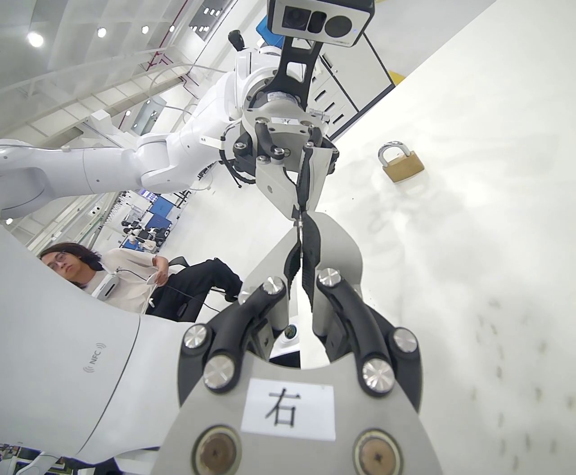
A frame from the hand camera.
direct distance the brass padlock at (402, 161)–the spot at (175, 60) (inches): 265
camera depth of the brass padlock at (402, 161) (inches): 11
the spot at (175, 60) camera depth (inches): 196
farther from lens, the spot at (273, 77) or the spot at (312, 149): spot at (273, 77)
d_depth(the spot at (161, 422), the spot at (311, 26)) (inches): 5
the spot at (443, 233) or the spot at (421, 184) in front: spot at (443, 233)
